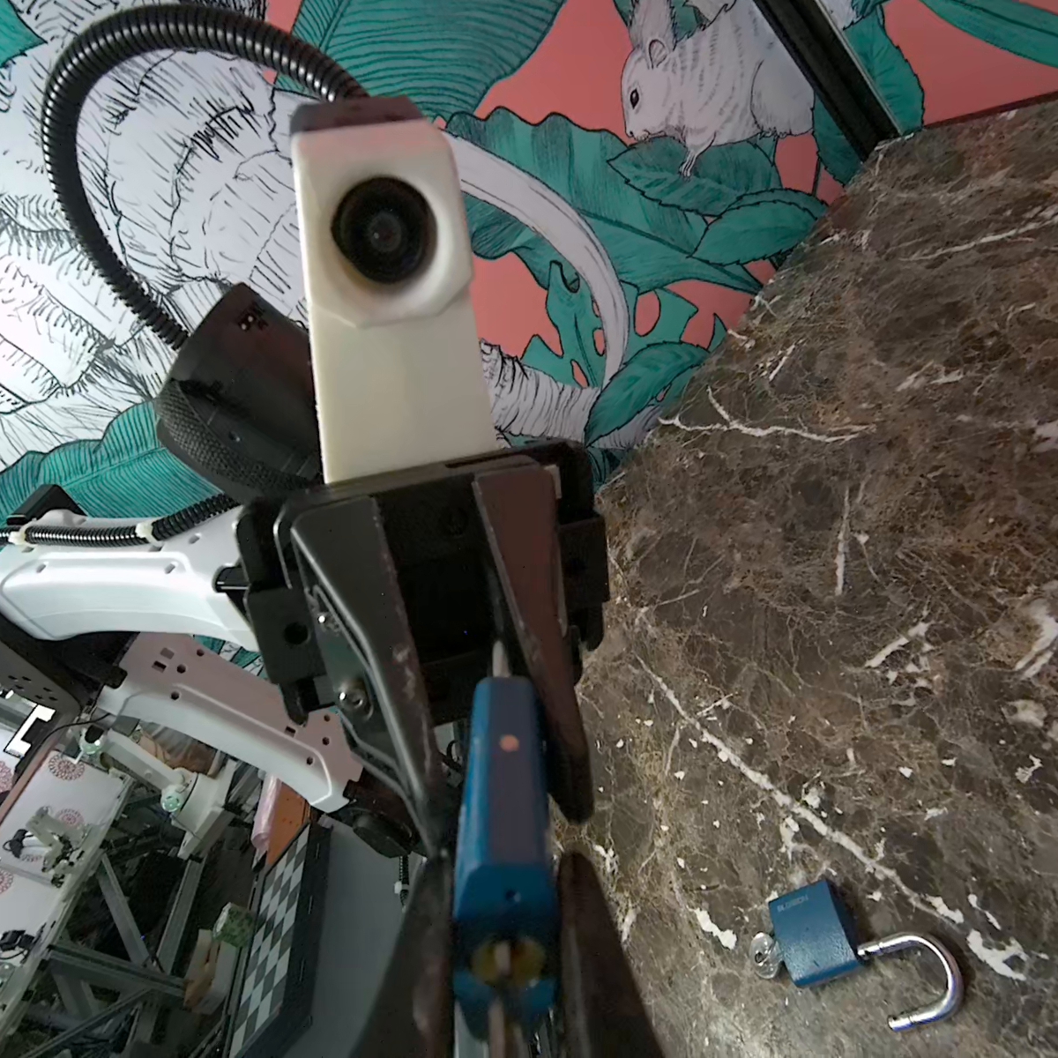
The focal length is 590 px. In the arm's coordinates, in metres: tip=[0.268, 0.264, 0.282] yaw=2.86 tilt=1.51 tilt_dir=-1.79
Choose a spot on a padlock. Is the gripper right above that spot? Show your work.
Padlock: pixel (813, 942)
Spot straight below the gripper: below the picture
Offset right in the picture: about -0.047 m
Offset up in the picture: about 0.095 m
Picture right, in the arm's axes = (cos(yaw), sin(yaw)) = (cos(2.86), sin(2.86)) = (-0.961, 0.278)
Picture up, in the arm's axes = (-sin(yaw), cos(yaw)) = (-0.278, -0.961)
Move = offset right * picture right + offset up * picture up = -0.047 * (-0.961, 0.278) + 0.095 * (-0.278, -0.961) = (0.019, -0.104) m
Goal = tip + move = (0.268, 0.264) + (0.019, -0.104) = (0.287, 0.160) m
Distance to move = sqrt(0.019^2 + (-0.104)^2) = 0.106 m
Lined up (within 0.02 m)? 0.106 >= 0.02, so no
